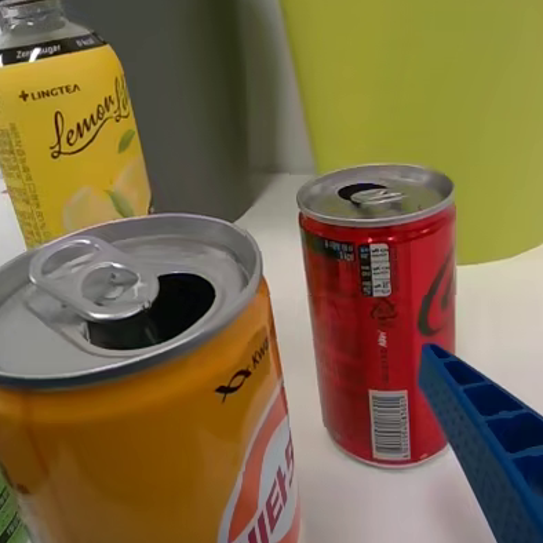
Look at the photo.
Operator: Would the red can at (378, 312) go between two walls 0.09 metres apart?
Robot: Yes
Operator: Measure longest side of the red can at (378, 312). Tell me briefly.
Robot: About 0.112 metres, I think.
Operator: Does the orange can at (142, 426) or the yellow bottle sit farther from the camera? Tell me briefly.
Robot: Looks like the yellow bottle.
